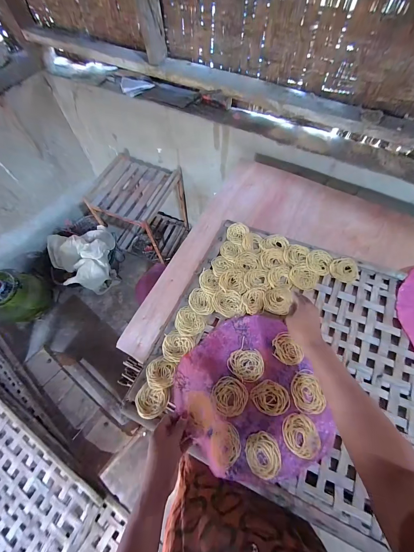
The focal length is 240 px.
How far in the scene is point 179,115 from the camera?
991mm

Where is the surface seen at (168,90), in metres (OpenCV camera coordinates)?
(-0.161, -0.764, 0.983)

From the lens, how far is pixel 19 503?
30.93 inches

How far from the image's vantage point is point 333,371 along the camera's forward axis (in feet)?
1.348

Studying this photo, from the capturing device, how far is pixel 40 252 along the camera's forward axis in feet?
4.928

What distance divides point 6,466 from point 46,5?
182.3 cm

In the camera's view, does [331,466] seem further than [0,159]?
No

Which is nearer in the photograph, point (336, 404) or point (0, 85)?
point (336, 404)

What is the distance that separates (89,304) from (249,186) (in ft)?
3.832

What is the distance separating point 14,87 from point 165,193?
0.816 metres

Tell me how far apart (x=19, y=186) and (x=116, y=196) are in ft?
1.735

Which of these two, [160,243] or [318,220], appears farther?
[160,243]

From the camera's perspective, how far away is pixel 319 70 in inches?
29.79

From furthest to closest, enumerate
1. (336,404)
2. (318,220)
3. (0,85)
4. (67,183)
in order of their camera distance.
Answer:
(67,183), (0,85), (318,220), (336,404)

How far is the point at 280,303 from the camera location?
2.050 feet

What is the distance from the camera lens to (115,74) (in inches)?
41.11

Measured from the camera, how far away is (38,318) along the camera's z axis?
55.46 inches

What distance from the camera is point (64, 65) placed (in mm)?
1170

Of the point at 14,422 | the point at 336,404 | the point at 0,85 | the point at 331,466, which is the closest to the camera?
the point at 336,404

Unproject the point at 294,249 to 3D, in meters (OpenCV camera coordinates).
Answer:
(0.256, -0.077, 0.697)

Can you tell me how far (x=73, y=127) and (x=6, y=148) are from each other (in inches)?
15.14

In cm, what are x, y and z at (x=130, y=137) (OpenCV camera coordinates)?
(-39.7, -72.3, 124.1)

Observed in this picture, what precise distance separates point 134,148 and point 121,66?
1.160ft
